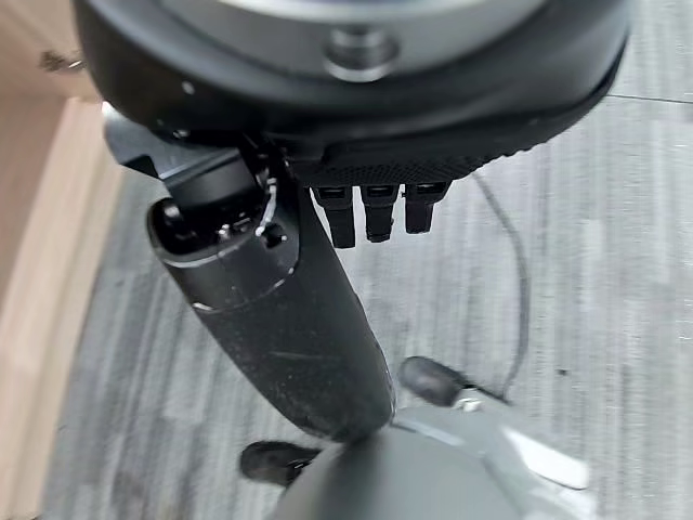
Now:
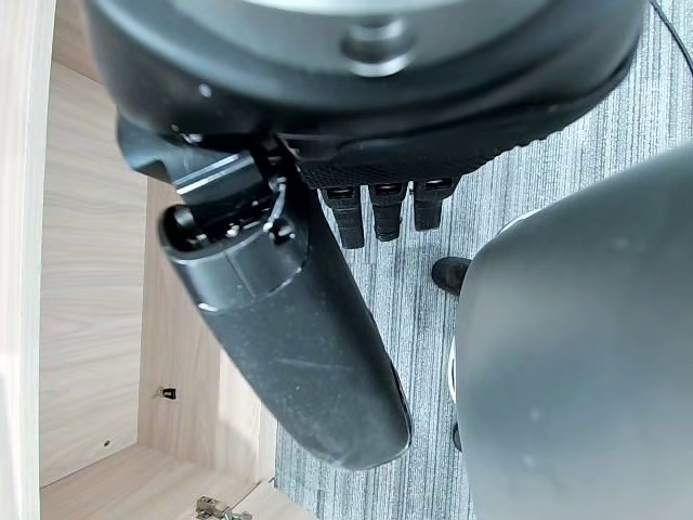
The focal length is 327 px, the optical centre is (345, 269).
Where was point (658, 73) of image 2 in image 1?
hidden
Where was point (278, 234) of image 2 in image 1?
moved
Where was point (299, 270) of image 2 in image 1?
moved
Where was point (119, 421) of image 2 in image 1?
out of view
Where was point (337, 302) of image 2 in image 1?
on the gripper
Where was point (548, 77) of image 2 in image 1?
on the gripper
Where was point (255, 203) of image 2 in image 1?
moved
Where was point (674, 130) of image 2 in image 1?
hidden
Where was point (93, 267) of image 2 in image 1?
out of view
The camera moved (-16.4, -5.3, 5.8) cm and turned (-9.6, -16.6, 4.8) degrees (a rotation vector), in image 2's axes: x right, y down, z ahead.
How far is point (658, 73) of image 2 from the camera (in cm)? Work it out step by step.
Same point in image 1: hidden, so can't triangulate
Estimated depth ≈ 48.7 cm
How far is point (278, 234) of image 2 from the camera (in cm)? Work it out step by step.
Same point in image 1: it moved, so can't triangulate
Estimated depth ≈ 6.7 cm
